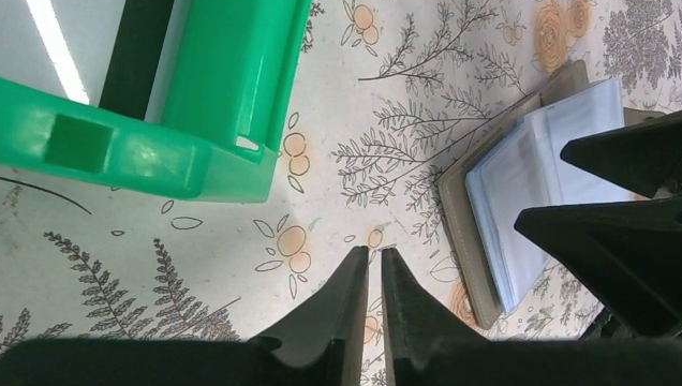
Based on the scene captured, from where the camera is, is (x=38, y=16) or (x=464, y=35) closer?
(x=38, y=16)

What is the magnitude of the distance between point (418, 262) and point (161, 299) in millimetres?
120

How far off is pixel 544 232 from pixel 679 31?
364 millimetres

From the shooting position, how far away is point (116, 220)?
142 mm

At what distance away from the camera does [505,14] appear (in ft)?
0.808

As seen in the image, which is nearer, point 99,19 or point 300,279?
point 99,19

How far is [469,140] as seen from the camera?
238mm

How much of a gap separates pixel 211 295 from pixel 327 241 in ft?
0.163

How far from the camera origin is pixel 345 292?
102mm

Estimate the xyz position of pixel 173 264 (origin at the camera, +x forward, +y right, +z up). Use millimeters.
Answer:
(153, -54, -23)

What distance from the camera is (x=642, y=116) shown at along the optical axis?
367mm

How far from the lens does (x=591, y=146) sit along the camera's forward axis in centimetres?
24.4

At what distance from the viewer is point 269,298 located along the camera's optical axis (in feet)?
0.578

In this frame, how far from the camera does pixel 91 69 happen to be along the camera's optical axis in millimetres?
129

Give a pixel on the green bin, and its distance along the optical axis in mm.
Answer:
(237, 62), 114 mm

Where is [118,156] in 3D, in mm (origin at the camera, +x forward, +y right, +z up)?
(68, -31, 5)

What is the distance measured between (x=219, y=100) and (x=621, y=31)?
349 millimetres

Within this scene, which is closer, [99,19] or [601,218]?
[99,19]
